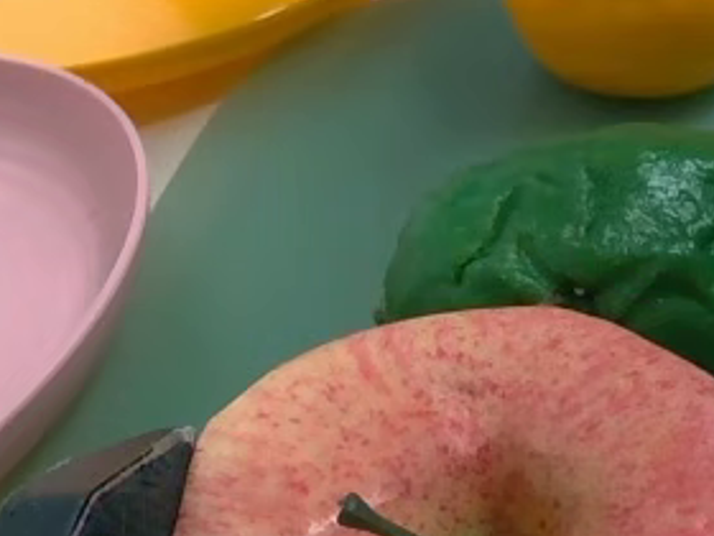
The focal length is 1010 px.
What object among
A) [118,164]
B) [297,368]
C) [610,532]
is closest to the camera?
[610,532]

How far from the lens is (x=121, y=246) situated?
0.221m

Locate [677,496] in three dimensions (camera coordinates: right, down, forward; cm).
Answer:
(2.7, 2.0, 8.3)

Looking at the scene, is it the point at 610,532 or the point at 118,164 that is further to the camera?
the point at 118,164

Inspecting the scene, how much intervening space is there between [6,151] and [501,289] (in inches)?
7.07

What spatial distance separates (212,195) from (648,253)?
0.139m

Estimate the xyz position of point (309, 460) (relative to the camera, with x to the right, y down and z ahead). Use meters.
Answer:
(-0.005, 0.019, 0.097)

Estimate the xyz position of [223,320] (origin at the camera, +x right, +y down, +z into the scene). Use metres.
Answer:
(-0.028, 0.012, 0.217)

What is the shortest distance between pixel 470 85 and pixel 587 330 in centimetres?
17.9

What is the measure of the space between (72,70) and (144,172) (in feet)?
0.258

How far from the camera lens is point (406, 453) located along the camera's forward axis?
9.7 cm

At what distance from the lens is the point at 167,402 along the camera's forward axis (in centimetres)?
20.0

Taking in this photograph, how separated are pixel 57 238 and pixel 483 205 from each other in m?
0.130

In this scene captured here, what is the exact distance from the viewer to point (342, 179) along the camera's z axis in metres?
0.252

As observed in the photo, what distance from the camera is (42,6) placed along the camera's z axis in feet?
1.204

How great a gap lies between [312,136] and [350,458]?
18.1 cm

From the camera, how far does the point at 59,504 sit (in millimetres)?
76

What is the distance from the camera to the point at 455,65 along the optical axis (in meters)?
0.287

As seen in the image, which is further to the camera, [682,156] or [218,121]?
[218,121]

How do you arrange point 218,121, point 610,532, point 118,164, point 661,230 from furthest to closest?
point 218,121 → point 118,164 → point 661,230 → point 610,532

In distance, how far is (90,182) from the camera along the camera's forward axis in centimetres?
25.0

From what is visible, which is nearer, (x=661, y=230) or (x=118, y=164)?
(x=661, y=230)

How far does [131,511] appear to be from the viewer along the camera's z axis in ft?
0.273
